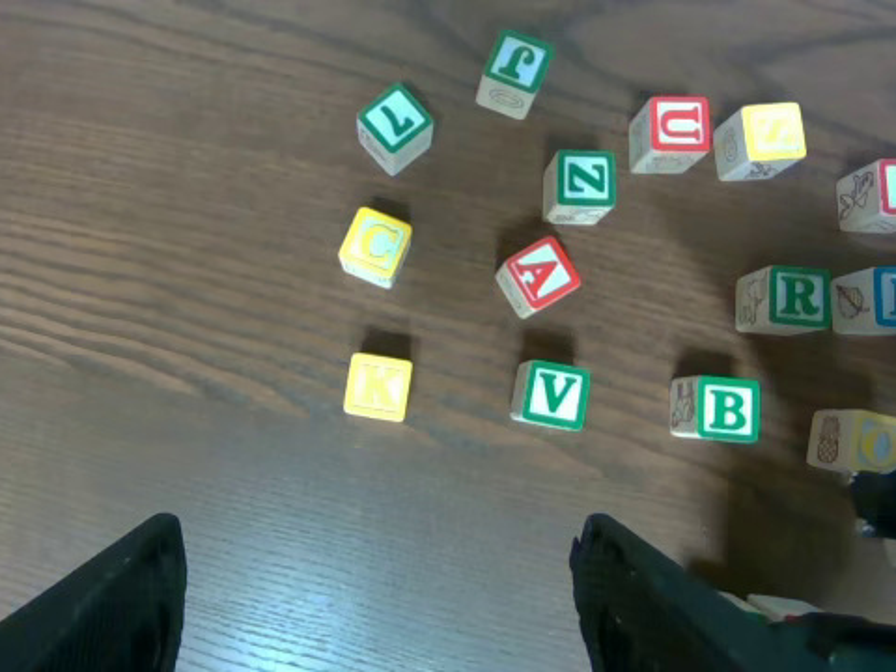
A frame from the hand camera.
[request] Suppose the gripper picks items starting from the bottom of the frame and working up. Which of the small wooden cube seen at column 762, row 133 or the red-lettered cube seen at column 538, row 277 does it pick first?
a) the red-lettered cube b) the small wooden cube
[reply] a) the red-lettered cube
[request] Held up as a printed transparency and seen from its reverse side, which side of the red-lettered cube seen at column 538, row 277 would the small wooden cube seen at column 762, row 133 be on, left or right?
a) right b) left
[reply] b) left
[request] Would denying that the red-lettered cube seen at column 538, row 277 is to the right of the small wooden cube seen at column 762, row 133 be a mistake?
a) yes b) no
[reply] b) no
